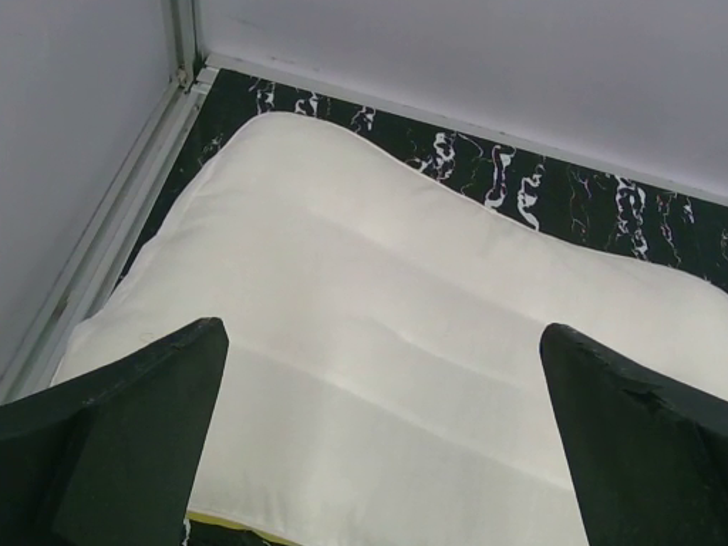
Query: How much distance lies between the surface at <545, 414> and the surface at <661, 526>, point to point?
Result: 34.5cm
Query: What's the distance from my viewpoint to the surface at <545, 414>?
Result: 41.3cm
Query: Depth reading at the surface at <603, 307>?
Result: 48.2cm
